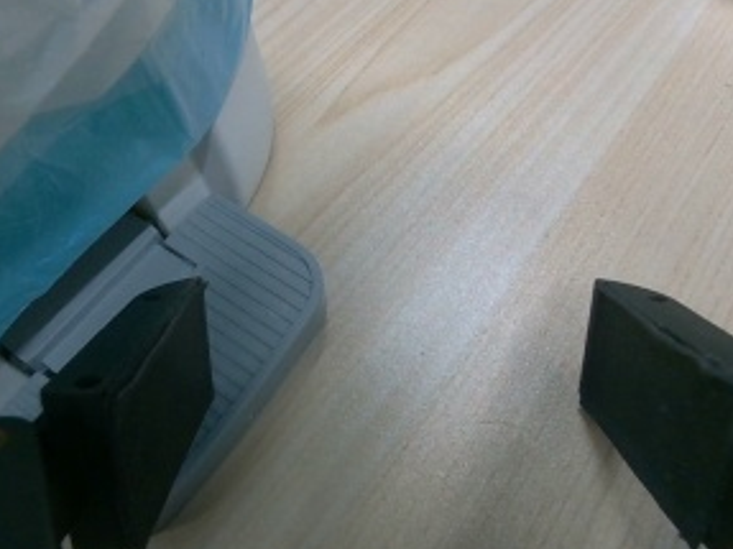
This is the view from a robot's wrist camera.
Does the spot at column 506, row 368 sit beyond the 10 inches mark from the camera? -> No
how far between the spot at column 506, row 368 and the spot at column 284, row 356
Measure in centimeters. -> 4.5 centimeters
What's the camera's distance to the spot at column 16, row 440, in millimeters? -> 61 millimeters
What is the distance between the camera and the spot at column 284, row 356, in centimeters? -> 11.2 centimeters
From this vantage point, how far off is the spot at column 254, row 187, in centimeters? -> 14.1 centimeters
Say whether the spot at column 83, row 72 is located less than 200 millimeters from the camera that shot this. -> Yes
